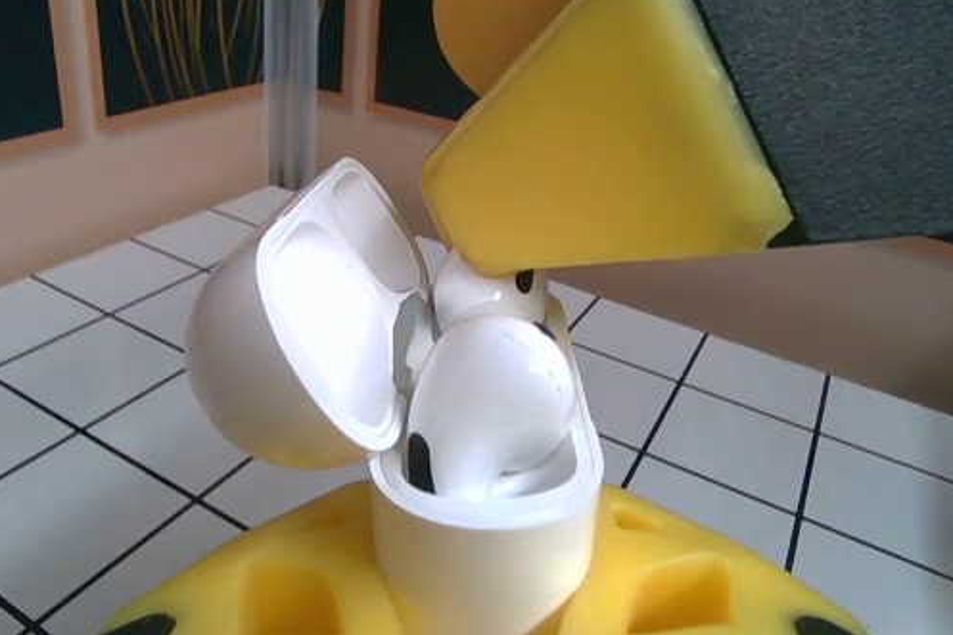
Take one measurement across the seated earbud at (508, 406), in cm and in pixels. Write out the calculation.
Physical span ≈ 1.5 cm
Endpoints: (409, 406), (574, 406)
Apparent span = 574 − 409 = 165 px
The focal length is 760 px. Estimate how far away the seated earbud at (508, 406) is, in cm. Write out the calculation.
Depth = focal length × physical span / apparent span = 760 × 1.5 / 165 = 6.9 cm
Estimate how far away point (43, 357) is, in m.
0.530
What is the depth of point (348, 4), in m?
0.805
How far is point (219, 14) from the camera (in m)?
0.755
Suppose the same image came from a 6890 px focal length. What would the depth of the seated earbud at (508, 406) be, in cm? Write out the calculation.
Depth = focal length × physical span / apparent span = 6890 × 1.5 / 165 = 62.6 cm
